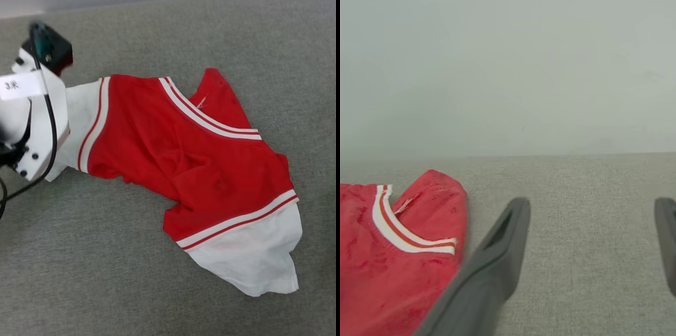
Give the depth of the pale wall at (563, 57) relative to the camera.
53.8 centimetres
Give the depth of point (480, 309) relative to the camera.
7.2 centimetres
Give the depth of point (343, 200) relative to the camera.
34.3 centimetres
